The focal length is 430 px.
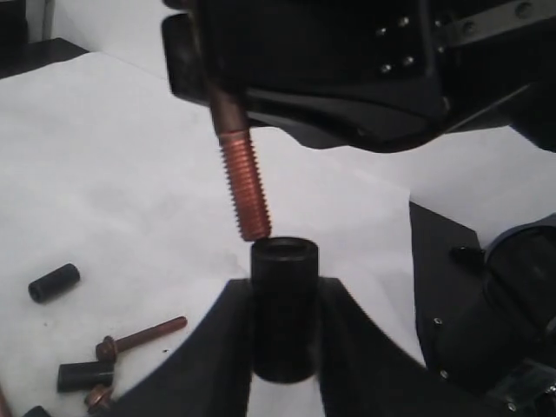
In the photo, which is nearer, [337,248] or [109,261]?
[109,261]

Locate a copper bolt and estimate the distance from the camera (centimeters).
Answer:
(245, 178), 12.1 centimeters

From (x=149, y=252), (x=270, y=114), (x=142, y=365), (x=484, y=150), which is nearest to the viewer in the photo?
(x=270, y=114)

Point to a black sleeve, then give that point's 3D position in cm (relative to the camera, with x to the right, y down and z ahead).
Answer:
(283, 335), at (0.1, 3.5, 10.4)

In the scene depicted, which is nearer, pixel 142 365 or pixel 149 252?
pixel 142 365

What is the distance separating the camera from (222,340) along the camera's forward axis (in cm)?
8.3

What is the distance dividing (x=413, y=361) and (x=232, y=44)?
0.295ft

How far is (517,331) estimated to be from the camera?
1.108ft

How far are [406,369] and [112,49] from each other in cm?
71.0

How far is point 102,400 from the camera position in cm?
28.8

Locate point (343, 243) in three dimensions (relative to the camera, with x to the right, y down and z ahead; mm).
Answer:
(75, 62, 498)

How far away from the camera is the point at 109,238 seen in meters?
0.40

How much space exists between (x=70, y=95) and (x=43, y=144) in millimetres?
119

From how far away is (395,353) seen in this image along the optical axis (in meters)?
0.08

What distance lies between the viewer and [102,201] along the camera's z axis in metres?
0.44

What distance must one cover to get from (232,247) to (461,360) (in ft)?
0.78

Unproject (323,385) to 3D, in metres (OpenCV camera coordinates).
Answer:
(0.011, 0.047, 0.103)

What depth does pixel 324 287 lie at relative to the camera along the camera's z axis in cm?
10.7

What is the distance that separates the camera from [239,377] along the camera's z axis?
3.53 inches
